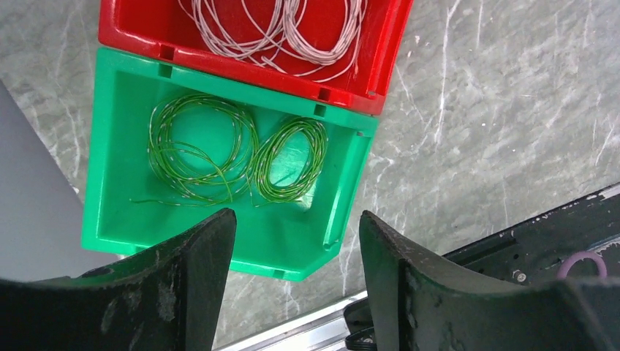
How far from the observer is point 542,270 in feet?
1.13

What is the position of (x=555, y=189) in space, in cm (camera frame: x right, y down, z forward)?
(25.5, 1.3, 32.4)

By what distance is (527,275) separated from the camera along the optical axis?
34.2cm

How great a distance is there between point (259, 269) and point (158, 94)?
0.15 metres

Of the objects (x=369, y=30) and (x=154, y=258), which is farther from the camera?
(x=369, y=30)

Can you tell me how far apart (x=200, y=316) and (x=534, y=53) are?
0.34 meters

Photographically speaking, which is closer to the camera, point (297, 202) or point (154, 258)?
point (154, 258)

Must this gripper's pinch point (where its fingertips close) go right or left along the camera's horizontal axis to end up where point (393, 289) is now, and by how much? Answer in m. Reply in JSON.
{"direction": "right", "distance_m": 0.030}

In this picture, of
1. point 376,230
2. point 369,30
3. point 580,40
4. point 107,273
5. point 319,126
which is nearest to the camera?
point 107,273

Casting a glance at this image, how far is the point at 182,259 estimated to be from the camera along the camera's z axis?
3.49 inches

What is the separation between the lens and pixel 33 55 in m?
0.23

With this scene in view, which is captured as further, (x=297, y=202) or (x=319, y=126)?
(x=297, y=202)

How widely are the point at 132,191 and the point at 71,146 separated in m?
0.07

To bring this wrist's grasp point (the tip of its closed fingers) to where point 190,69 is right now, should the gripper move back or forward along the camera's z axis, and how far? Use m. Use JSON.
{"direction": "forward", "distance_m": 0.025}

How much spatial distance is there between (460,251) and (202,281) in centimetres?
29.8

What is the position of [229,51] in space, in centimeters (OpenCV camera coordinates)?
(-5.8, -9.2, 22.9)

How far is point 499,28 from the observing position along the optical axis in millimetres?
269

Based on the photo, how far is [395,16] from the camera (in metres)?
0.21

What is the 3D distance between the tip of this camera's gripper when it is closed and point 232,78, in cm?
8.7

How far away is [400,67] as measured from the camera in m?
0.27

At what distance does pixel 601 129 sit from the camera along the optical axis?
311 mm

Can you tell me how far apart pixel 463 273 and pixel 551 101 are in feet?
1.00

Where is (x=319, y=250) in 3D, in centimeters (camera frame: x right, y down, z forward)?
(0.8, 5.8, 25.1)

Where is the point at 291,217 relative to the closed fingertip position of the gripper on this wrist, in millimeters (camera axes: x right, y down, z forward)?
(-10, 19, 138)

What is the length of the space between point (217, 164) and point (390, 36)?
0.548ft

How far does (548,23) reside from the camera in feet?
0.90

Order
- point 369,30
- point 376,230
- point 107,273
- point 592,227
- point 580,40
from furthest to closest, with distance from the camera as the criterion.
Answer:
point 592,227 → point 580,40 → point 369,30 → point 376,230 → point 107,273
